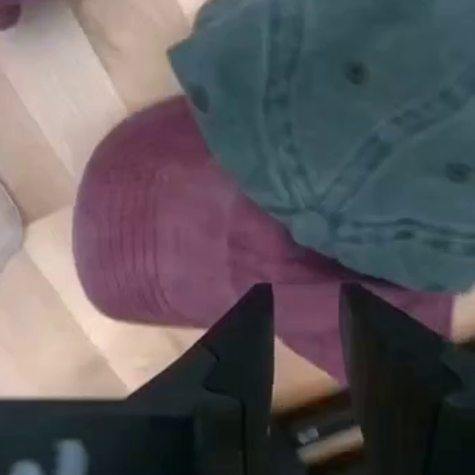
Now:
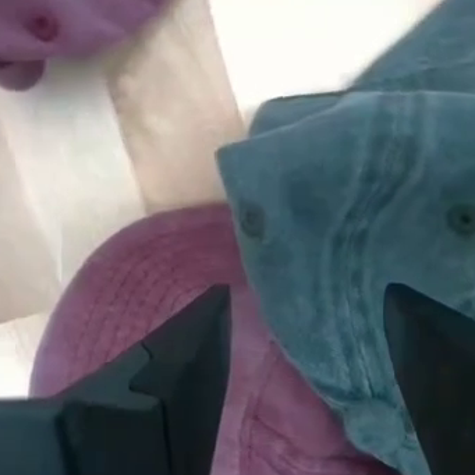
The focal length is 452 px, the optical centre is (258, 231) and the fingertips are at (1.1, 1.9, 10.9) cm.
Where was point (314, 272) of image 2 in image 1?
[253, 129]
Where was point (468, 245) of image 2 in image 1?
[363, 90]
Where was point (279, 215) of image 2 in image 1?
[217, 90]
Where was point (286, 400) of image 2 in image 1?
[250, 224]
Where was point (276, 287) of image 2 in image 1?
[226, 145]
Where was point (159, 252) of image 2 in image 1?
[143, 140]
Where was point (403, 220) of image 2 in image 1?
[311, 80]
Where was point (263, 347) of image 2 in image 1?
[230, 193]
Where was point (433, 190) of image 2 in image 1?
[325, 52]
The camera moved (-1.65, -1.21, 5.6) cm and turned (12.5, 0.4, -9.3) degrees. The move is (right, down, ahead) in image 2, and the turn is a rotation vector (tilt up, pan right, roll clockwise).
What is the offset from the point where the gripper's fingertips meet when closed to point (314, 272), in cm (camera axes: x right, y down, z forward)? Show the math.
Match in image 1: (253, 129)
Lens distortion: small
Corrected for the turn = (253, 129) rotated by (-12.5, -0.4, 9.3) degrees = (258, 229)
Disparity in x = 258 - 314 = -56 px
Pixels from centre = 258 - 258 = 0 px
Depth = (focal length * move right - pixels from centre * move ahead) / disparity = (452 * (-1.65) - 0 * 5.6) / (-56) = (-745.8 - 0) / (-56) = -745.8 / (-56) = 13.3 cm
Right of the camera = (x - centre x) * depth / focal length = (314 - 258) * 13.3 / 452 = 1.6 cm
Down from the camera = (y - centre y) * depth / focal length = (272 - 231) * 13.3 / 452 = 1.2 cm
From the fingertips = (right, down, depth) - fingertips = (1.6, 1.2, 13.3) - (1.1, 1.9, 10.9) = (0.5, -0.7, 2.4) cm
Is that point where the fingertips would close? no
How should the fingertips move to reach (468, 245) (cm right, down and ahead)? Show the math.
Match in image 1: (363, 90)
Lens distortion: small
Corrected for the turn = (363, 90) rotated by (-12.5, -0.4, 9.3) degrees = (368, 210)
Disparity in x = 368 - 468 = -100 px
Pixels from centre = 368 - 258 = 110 px
Depth = (focal length * move right - pixels from centre * move ahead) / disparity = (452 * (-1.65) - 110 * 5.6) / (-100) = (-745.8 - 616) / (-100) = -1361.8 / (-100) = 13.6 cm
Right of the camera = (x - centre x) * depth / focal length = (468 - 258) * 13.6 / 452 = 6.3 cm
Down from the camera = (y - centre y) * depth / focal length = (245 - 231) * 13.6 / 452 = 0.4 cm
From the fingertips = (right, down, depth) - fingertips = (6.3, 0.4, 13.6) - (1.1, 1.9, 10.9) = (5.2, -1.5, 2.7) cm
Is that point where the fingertips would close? no
